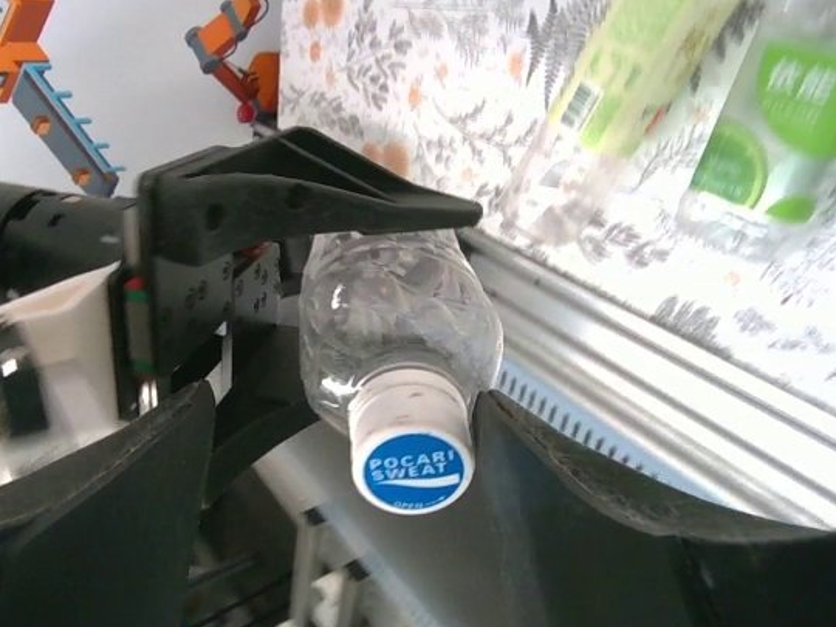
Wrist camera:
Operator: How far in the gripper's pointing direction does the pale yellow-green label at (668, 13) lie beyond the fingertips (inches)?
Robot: 9
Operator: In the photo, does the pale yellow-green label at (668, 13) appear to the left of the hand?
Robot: No.
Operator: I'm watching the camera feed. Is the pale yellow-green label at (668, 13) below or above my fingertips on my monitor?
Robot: Above.
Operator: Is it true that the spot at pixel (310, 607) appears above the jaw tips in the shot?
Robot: No.
